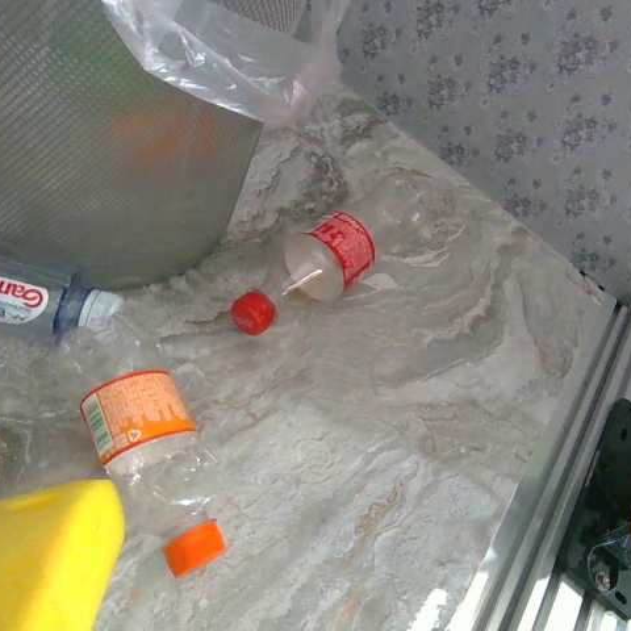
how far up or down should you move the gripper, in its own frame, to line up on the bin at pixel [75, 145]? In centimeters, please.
up by 3.7
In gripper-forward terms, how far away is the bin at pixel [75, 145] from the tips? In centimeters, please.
20.8
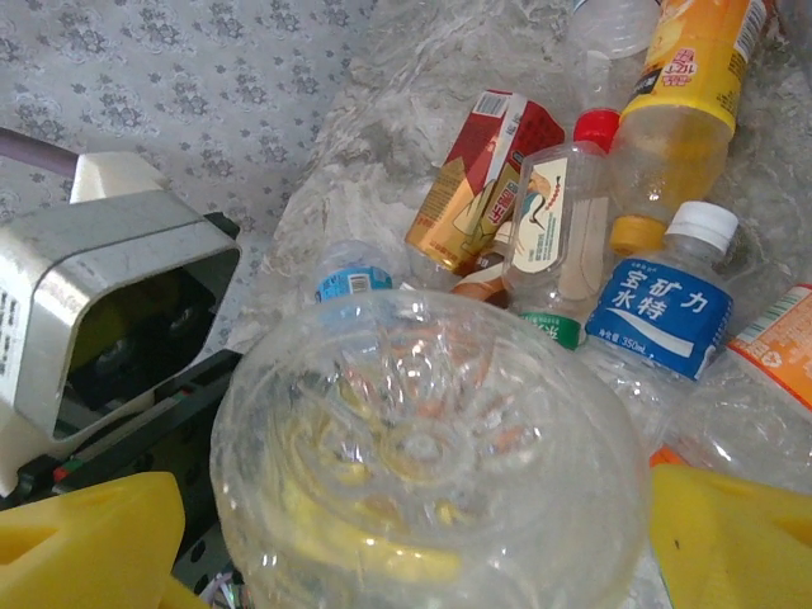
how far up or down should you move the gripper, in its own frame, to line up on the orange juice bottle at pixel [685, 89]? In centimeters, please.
up by 6.4
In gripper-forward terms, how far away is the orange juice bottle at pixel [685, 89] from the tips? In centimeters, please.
22.8
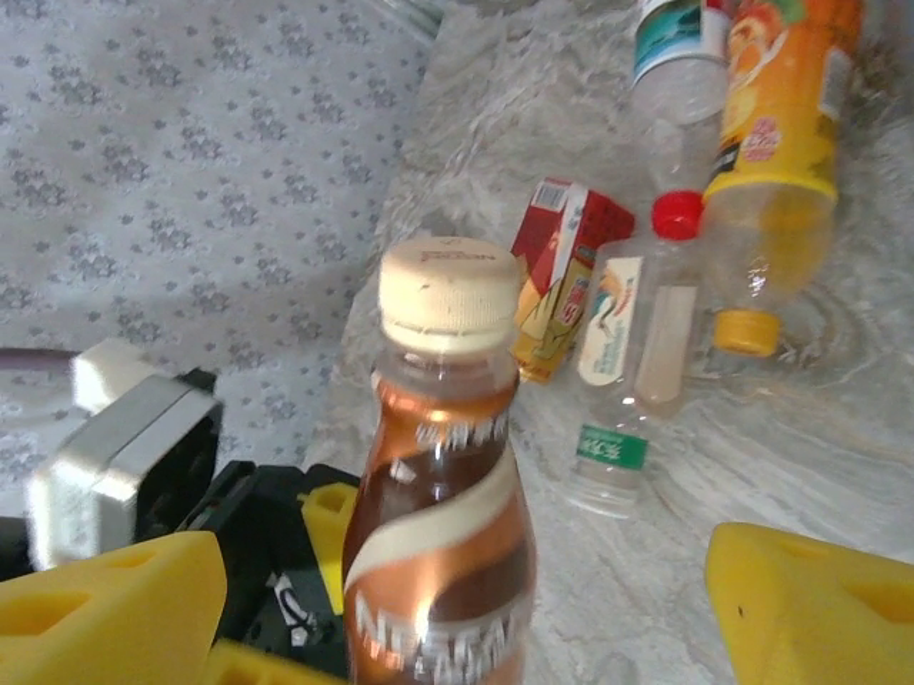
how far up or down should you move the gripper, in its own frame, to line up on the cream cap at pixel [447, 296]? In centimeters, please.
up by 2.9
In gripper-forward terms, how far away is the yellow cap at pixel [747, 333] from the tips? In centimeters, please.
18.3
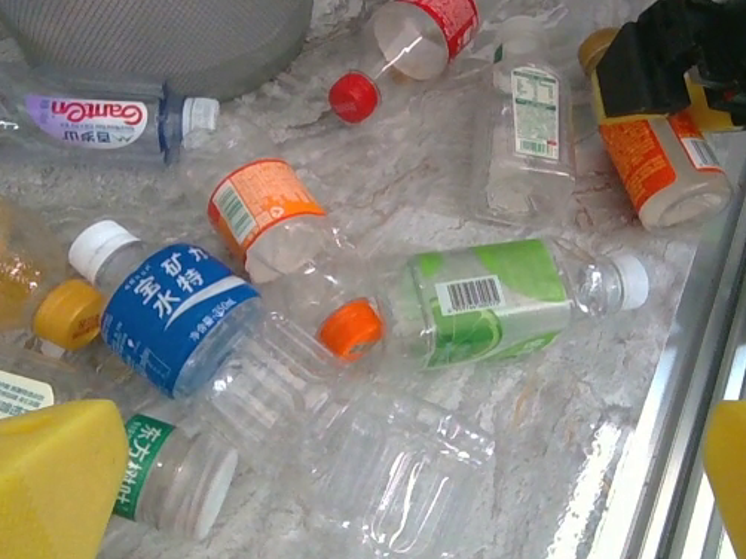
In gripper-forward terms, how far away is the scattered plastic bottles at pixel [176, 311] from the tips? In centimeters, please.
14.3
